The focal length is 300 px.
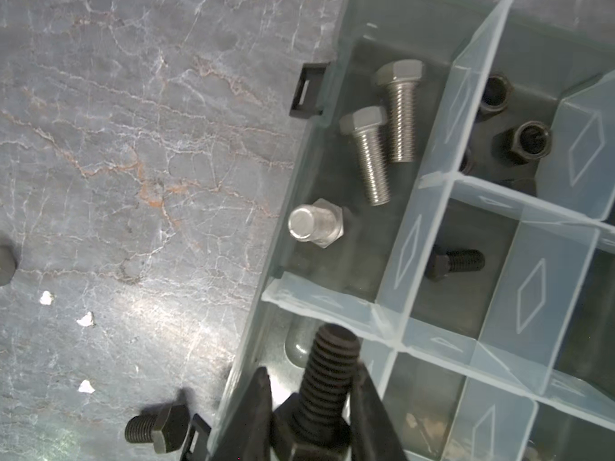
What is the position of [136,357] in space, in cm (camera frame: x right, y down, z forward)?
(-10.9, 7.5, 19.9)

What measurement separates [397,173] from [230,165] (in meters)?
0.102

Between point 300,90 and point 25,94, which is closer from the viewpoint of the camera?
point 300,90

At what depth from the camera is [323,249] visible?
0.186m

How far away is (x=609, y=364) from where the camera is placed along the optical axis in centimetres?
17.2

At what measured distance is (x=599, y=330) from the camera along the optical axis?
17.9cm

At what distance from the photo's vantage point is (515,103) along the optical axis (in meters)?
0.174

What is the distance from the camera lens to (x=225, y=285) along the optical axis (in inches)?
7.58

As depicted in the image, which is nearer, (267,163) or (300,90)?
(300,90)

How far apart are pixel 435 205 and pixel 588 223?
6.1 cm

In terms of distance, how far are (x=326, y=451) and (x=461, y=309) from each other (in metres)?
0.134

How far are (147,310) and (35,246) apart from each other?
0.274 feet

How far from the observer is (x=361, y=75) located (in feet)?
0.579

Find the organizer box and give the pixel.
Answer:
[418, 12]

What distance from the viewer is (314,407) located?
86 millimetres

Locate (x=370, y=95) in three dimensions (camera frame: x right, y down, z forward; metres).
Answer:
(0.037, -0.074, 0.177)

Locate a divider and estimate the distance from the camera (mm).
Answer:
[296,301], 139 mm

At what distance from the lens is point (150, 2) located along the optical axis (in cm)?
18.3

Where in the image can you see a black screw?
(327,387)
